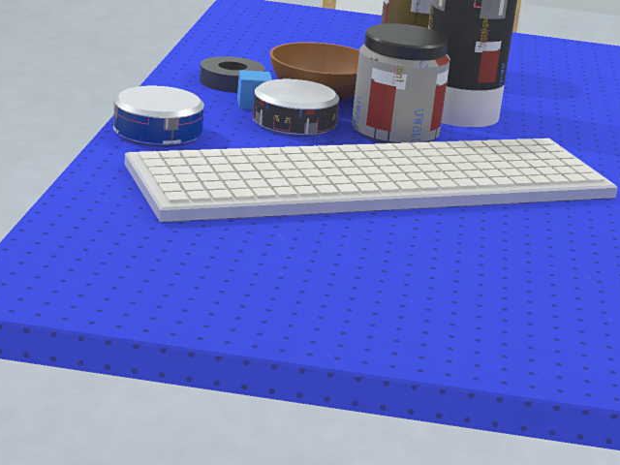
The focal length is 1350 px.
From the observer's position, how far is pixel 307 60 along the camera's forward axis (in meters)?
1.489

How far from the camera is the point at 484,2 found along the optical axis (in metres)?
1.352

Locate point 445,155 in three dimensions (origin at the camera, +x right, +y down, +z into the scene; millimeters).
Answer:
(127, -73, 1268)

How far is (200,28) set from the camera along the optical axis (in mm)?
1659

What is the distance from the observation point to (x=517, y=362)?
0.936m

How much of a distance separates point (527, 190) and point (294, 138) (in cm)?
24.5

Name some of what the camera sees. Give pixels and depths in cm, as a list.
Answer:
- jar [401, 83]: 129.8 cm
- can [158, 116]: 124.8 cm
- bowl [318, 62]: 149.1 cm

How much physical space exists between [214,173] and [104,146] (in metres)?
0.140

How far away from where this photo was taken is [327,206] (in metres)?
1.147

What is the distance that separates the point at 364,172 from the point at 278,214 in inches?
4.37

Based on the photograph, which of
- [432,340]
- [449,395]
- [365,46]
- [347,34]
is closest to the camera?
[449,395]

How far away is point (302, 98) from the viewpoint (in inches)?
52.24

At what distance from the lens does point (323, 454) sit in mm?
2412

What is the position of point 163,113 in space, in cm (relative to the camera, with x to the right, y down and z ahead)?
(-13.6, -11.0, 124.9)

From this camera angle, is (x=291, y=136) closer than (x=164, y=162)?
No

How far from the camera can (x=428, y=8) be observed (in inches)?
59.48

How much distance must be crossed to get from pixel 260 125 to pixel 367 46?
132mm

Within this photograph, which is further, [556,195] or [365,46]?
[365,46]
